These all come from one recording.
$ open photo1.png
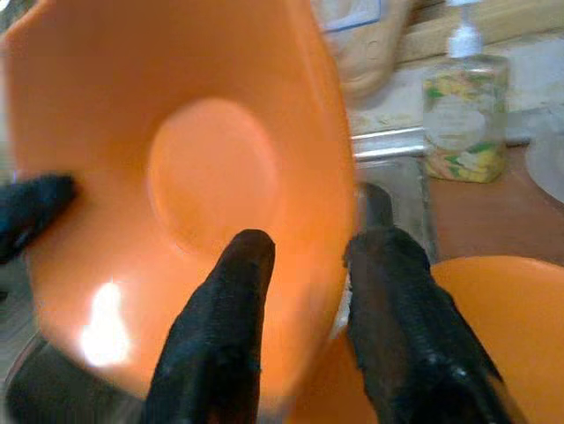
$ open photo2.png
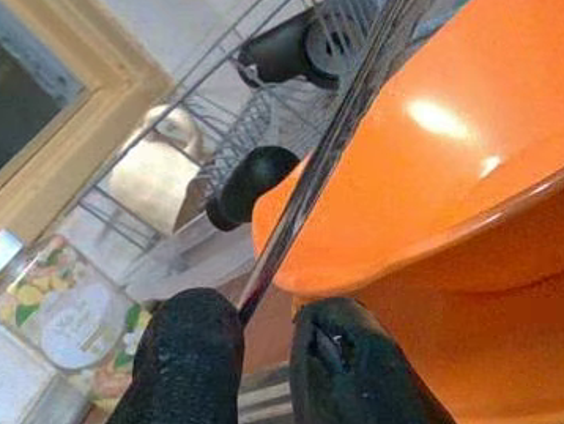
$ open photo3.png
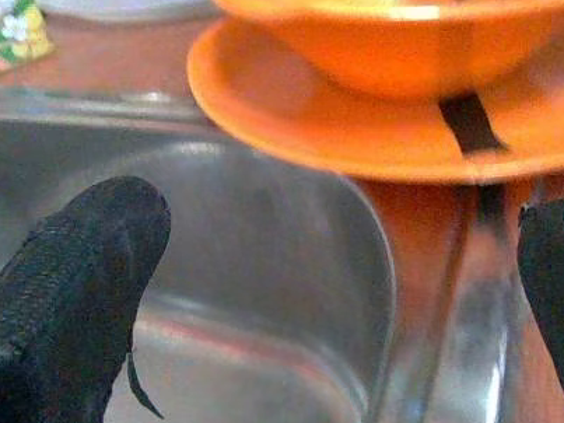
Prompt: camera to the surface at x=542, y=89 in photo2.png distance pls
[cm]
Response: 28.9 cm.

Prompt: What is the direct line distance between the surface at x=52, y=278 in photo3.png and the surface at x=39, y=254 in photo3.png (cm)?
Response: 0.5 cm.

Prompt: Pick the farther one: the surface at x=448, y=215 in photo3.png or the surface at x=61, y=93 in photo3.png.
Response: The surface at x=61, y=93 in photo3.png.

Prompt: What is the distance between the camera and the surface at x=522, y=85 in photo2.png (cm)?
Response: 29.6 cm.

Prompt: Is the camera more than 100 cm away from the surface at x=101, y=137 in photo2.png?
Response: No.

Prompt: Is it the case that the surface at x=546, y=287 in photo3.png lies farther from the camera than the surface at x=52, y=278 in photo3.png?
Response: Yes.

